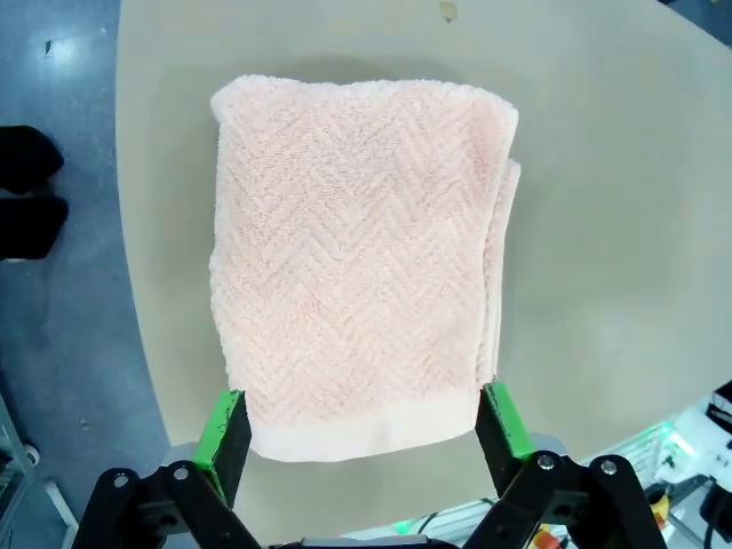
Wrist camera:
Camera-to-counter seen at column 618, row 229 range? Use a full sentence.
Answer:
Measured from the camera, the counter seen at column 618, row 229 is 15.1 inches away.
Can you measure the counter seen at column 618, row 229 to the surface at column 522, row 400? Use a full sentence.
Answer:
The actual distance between the counter seen at column 618, row 229 and the surface at column 522, row 400 is close to 8.3 inches.
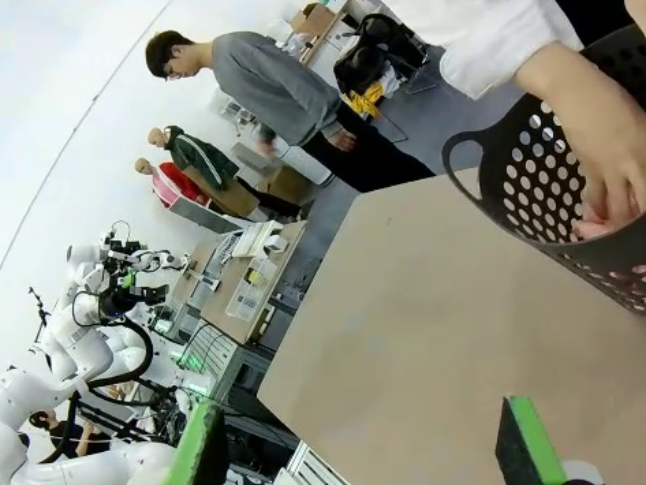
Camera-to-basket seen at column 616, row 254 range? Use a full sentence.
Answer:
Measured from the camera, the basket seen at column 616, row 254 is 12.4 inches away.
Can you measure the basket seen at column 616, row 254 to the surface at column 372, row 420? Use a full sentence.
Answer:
The actual distance between the basket seen at column 616, row 254 and the surface at column 372, row 420 is close to 21.0 inches.
